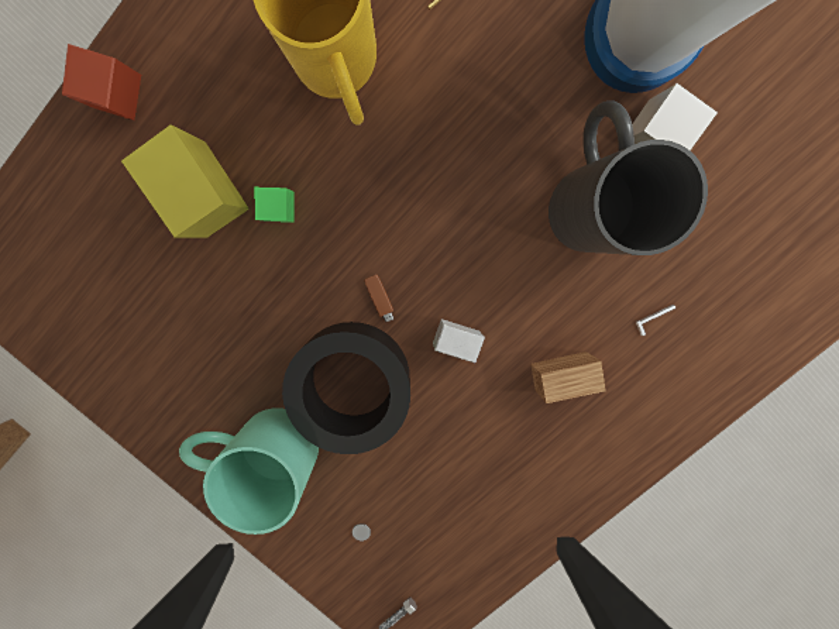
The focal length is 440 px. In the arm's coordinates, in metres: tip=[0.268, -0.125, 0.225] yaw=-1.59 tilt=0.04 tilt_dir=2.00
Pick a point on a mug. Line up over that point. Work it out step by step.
Mug: pixel (254, 477)
Going straight down, the gripper lands at: (401, 344)
Offset right in the picture ≈ -0.147 m
Offset up in the picture ≈ -0.131 m
Picture right, in the arm's axes = (cos(yaw), sin(yaw)) = (cos(-1.59), sin(-1.59)) = (-0.019, -1.000)
Picture up, in the arm's axes = (-sin(yaw), cos(yaw)) = (1.000, -0.019)
Move = offset right × picture right + offset up × picture up = -0.147 × (-0.019, -1.000) + (-0.131) × (1.000, -0.019) = (-0.128, 0.149) m
New position = tip + move = (0.268, -0.125) + (-0.128, 0.149) = (0.140, 0.024) m
Length of the move = √((-0.128)² + 0.149²) = 0.196 m
Already lined up (within 0.02 m)? 0.196 ≥ 0.02, so no
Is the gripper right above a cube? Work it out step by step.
Cube: pixel (274, 205)
Going straight down, the gripper lands at: (401, 344)
Offset right in the picture ≈ -0.104 m
Offset up in the picture ≈ 0.126 m
Picture right, in the arm's axes = (cos(yaw), sin(yaw)) = (cos(-1.59), sin(-1.59)) = (-0.019, -1.000)
Picture up, in the arm's axes = (-sin(yaw), cos(yaw)) = (1.000, -0.019)
Move = offset right × picture right + offset up × picture up = -0.104 × (-0.019, -1.000) + 0.126 × (1.000, -0.019) = (0.128, 0.102) m
New position = tip + move = (0.268, -0.125) + (0.128, 0.102) = (0.396, -0.023) m
Length of the move = √(0.128² + 0.102²) = 0.164 m
Lined up (within 0.02 m)? 0.164 ≥ 0.02, so no
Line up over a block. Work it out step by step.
Block: pixel (458, 340)
Going straight down, the gripper lands at: (401, 344)
Offset right in the picture ≈ 0.050 m
Offset up in the picture ≈ 0.010 m
Picture right, in the arm's axes = (cos(yaw), sin(yaw)) = (cos(-1.59), sin(-1.59)) = (-0.019, -1.000)
Picture up, in the arm's axes = (-sin(yaw), cos(yaw)) = (1.000, -0.019)
Move = offset right × picture right + offset up × picture up = 0.050 × (-0.019, -1.000) + 0.010 × (1.000, -0.019) = (0.009, -0.050) m
New position = tip + move = (0.268, -0.125) + (0.009, -0.050) = (0.277, -0.175) m
Length of the move = √(0.009² + (-0.050)²) = 0.051 m
Already lined up (within 0.02 m)? 0.051 ≥ 0.02, so no
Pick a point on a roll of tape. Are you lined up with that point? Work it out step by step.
Roll of tape: pixel (337, 423)
Going straight down, the gripper lands at: (401, 344)
Offset right in the picture ≈ -0.060 m
Offset up in the picture ≈ -0.069 m
Picture right, in the arm's axes = (cos(yaw), sin(yaw)) = (cos(-1.59), sin(-1.59)) = (-0.019, -1.000)
Picture up, in the arm's axes = (-sin(yaw), cos(yaw)) = (1.000, -0.019)
Move = offset right × picture right + offset up × picture up = -0.060 × (-0.019, -1.000) + (-0.069) × (1.000, -0.019) = (-0.068, 0.061) m
New position = tip + move = (0.268, -0.125) + (-0.068, 0.061) = (0.200, -0.064) m
Length of the move = √((-0.068)² + 0.061²) = 0.091 m
Lined up (within 0.02 m)? 0.091 ≥ 0.02, so no
